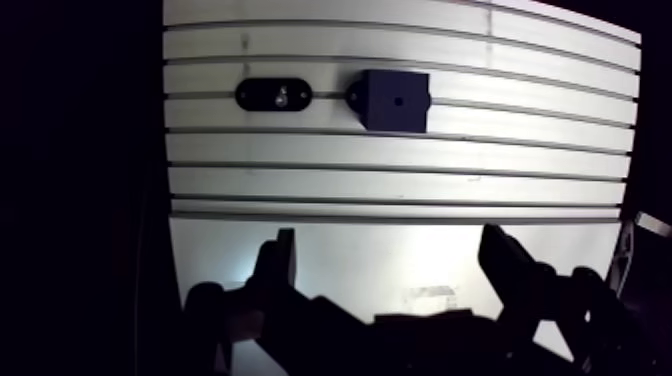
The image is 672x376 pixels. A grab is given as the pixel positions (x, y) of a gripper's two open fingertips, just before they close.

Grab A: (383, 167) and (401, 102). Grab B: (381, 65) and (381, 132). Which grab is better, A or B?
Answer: B

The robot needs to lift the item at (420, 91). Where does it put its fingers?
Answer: [[381, 132], [396, 66]]

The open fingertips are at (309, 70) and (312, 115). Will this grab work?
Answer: No

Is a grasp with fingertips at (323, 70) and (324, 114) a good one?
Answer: No

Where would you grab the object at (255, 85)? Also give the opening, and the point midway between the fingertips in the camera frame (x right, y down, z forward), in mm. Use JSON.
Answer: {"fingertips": [[271, 116], [291, 73]], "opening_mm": 65, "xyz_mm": [-54, -132, 508]}

